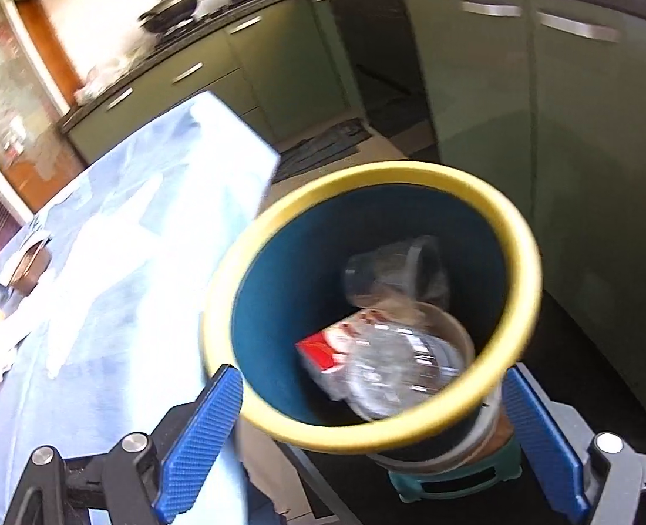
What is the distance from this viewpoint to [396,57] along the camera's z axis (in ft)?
2.877

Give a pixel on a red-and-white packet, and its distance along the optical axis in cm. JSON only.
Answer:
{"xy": [326, 350], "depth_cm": 30.2}

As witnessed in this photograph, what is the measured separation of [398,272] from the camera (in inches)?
11.71

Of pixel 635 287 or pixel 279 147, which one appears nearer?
pixel 635 287

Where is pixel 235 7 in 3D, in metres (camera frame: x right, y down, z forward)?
(-0.435, -1.138, 1.294)

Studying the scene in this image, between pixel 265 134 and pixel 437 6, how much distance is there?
1204 mm

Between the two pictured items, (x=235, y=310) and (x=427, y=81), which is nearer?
(x=235, y=310)

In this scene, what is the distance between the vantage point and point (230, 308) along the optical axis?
0.874 ft

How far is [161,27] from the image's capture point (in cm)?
131.8

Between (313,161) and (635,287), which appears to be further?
(313,161)

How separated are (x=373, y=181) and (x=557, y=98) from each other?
360 millimetres

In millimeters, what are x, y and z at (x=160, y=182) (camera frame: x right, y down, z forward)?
(-170, -82, 339)

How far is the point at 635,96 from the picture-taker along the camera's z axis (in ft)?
0.860

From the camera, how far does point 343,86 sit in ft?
5.108

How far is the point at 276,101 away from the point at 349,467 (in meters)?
1.490

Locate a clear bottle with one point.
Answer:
(405, 365)

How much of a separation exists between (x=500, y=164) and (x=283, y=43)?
1.166m

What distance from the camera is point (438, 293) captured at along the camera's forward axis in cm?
31.0

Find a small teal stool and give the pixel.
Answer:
(458, 483)

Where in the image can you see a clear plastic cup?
(393, 271)

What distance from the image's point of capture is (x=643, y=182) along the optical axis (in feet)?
1.024
